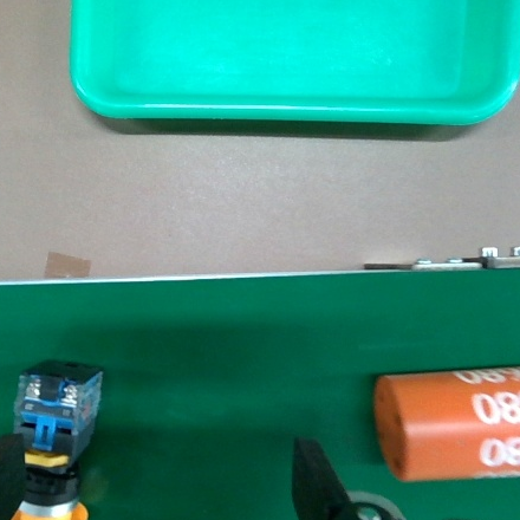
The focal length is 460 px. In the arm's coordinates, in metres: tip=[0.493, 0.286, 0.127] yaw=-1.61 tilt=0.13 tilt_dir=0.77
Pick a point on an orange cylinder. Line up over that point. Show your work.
Orange cylinder: at (493, 422)
Spot straight below the gripper: (181, 400)
Offset right in the image ≈ 0.135 m
Offset up in the image ≈ -0.002 m
Image right, in the arm's axes = (cos(yaw), sin(yaw)) = (cos(-1.61), sin(-1.61)) = (-0.039, -0.999)
Image up, in the arm's axes = (-sin(yaw), cos(yaw)) = (0.999, -0.039)
Move = offset right × image right + offset up × image up = 0.135 × (-0.039, -0.999) + (-0.002) × (0.999, -0.039) = (-0.007, -0.135) m
New position = tip + move = (0.493, 0.286) + (-0.007, -0.135) = (0.486, 0.151) m
Distance to move = √((-0.007)² + (-0.135)²) = 0.135 m
Lined up to begin with (within 0.02 m)? 0.135 ≥ 0.02, so no
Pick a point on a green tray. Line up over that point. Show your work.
Green tray: at (357, 59)
Spot straight below the gripper: (181, 400)
Offset right in the image ≈ 0.104 m
Offset up in the image ≈ 0.191 m
Image right, in the arm's axes = (cos(yaw), sin(yaw)) = (cos(-1.61), sin(-1.61)) = (-0.039, -0.999)
Image up, in the arm's axes = (-sin(yaw), cos(yaw)) = (0.999, -0.039)
Move = offset right × image right + offset up × image up = 0.104 × (-0.039, -0.999) + 0.191 × (0.999, -0.039) = (0.187, -0.111) m
New position = tip + move = (0.493, 0.286) + (0.187, -0.111) = (0.680, 0.175) m
Distance to move = √(0.187² + (-0.111)²) = 0.217 m
Lined up to begin with (within 0.02 m)? 0.217 ≥ 0.02, so no
